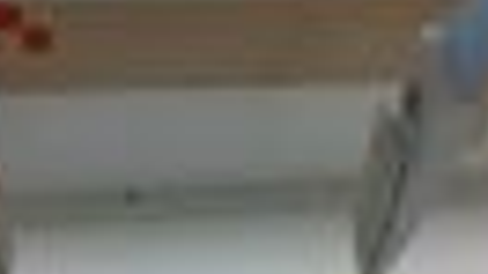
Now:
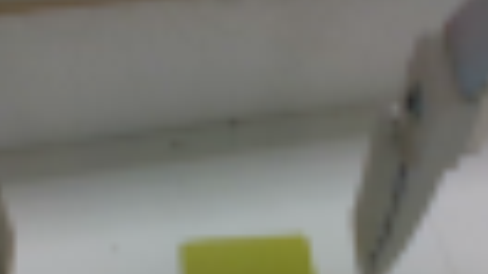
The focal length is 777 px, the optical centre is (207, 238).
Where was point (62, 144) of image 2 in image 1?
[193, 195]
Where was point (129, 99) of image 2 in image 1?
[259, 162]
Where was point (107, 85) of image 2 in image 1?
[244, 149]
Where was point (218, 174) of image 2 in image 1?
[329, 231]
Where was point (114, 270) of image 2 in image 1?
out of view
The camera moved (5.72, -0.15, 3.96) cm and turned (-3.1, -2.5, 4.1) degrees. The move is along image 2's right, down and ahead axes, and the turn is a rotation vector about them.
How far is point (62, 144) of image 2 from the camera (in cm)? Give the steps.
Match in image 1: (193, 195)
Lens distortion: small
With the camera's turn undone = (193, 195) rotated by (3.1, 2.5, -4.1) degrees = (222, 153)
Shift in x = 222 - 62 = 160 px
Pixels from centre = 222 - 207 = 15 px
Depth = (focal length * move right - pixels from centre * move ahead) / shift = (777 * 5.72 - 15 * 3.96) / 160 = (4444.44 - 59.4) / 160 = 4385.04 / 160 = 27.4 cm
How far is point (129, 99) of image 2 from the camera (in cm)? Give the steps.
Match in image 1: (259, 162)
Lens distortion: small
With the camera's turn undone = (259, 162) rotated by (3.1, 2.5, -4.1) degrees = (286, 114)
Shift in x = 286 - 129 = 157 px
Pixels from centre = 286 - 207 = 79 px
Depth = (focal length * move right - pixels from centre * move ahead) / shift = (777 * 5.72 - 79 * 3.96) / 157 = (4444.44 - 312.84) / 157 = 4131.6 / 157 = 26.3 cm
